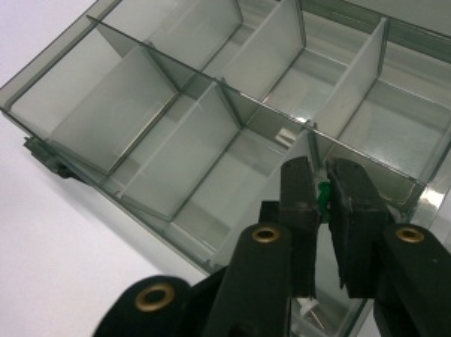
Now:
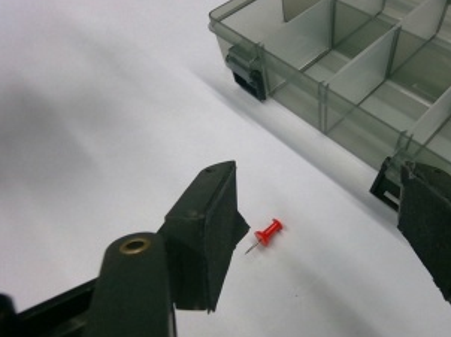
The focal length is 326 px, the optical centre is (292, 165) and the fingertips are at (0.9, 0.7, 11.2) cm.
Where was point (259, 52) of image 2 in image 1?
[52, 148]
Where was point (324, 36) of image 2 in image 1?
[163, 83]
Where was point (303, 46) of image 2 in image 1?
[129, 111]
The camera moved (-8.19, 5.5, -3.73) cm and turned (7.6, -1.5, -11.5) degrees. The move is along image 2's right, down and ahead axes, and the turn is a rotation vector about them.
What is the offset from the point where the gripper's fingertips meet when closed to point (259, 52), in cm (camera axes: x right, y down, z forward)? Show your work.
Match in image 1: (52, 148)
Lens distortion: small
Corrected for the turn = (52, 148) rotated by (-7.6, 1.5, 11.5) degrees = (70, 145)
Parallax in x = 70 - 259 = -189 px
Pixels from centre = 70 - 292 = -222 px
Depth = (focal length * move right - pixels from centre * move ahead) / parallax = (326 * (-8.19) - (-222) * (-3.73)) / (-189) = (-2669.94 - 828.06) / (-189) = -3498 / (-189) = 18.5 cm
Right of the camera = (x - centre x) * depth / focal length = (259 - 292) * 18.5 / 326 = -1.9 cm
Down from the camera = (y - centre y) * depth / focal length = (52 - 165) * 18.5 / 326 = -6.4 cm
From the fingertips = (right, down, depth) - fingertips = (-1.9, -6.4, 18.5) - (0.9, 0.7, 11.2) = (-2.8, -7.1, 7.3) cm
If I closed now, would that point be between the fingertips? no
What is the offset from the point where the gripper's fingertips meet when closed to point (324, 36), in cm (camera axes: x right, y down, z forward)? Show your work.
Match in image 1: (163, 83)
Lens distortion: small
Corrected for the turn = (163, 83) rotated by (-7.6, 1.5, 11.5) degrees = (190, 106)
Parallax in x = 190 - 324 = -134 px
Pixels from centre = 190 - 292 = -102 px
Depth = (focal length * move right - pixels from centre * move ahead) / parallax = (326 * (-8.19) - (-102) * (-3.73)) / (-134) = (-2669.94 - 380.46) / (-134) = -3050.4 / (-134) = 22.8 cm
Right of the camera = (x - centre x) * depth / focal length = (324 - 292) * 22.8 / 326 = 2.2 cm
Down from the camera = (y - centre y) * depth / focal length = (36 - 165) * 22.8 / 326 = -9.0 cm
From the fingertips = (right, down, depth) - fingertips = (2.2, -9.0, 22.8) - (0.9, 0.7, 11.2) = (1.3, -9.7, 11.6) cm
If I closed now, would that point be between the fingertips? no
